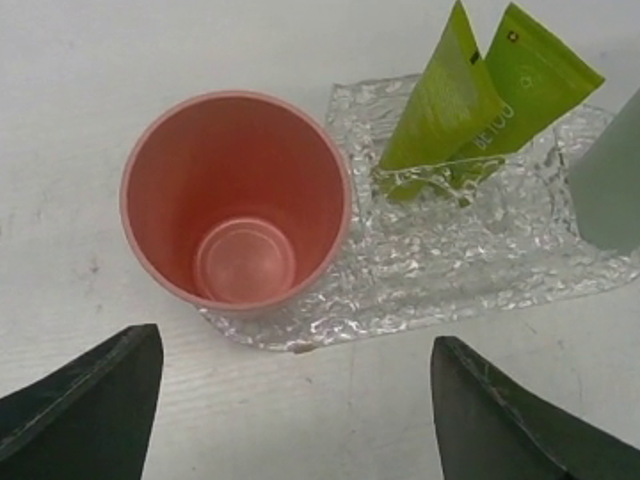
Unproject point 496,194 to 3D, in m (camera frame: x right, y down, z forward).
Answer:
(0.104, -0.026, 0.414)

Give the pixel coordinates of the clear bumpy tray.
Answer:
(496, 269)

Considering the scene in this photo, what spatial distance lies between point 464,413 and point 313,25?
356 mm

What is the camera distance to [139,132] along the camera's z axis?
1.334 feet

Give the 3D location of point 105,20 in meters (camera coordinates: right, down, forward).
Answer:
(-0.128, -0.131, 0.421)

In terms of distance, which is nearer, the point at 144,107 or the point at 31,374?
the point at 31,374

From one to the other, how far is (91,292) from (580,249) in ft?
0.924

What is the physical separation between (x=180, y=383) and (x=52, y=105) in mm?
177

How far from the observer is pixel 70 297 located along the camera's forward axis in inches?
15.04

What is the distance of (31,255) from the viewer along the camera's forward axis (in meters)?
0.386

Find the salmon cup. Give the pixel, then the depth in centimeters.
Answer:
(233,198), 37.2 centimeters

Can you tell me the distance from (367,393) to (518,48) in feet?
0.654

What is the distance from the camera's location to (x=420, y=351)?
392 millimetres

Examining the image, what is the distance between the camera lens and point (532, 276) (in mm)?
406

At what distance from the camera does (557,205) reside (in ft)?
1.339

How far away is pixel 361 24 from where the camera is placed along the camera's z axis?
1.425ft

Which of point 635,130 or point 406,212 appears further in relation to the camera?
point 406,212

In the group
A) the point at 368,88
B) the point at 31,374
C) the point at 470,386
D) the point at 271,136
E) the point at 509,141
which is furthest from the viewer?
the point at 368,88

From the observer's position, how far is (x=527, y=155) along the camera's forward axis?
1.125 ft
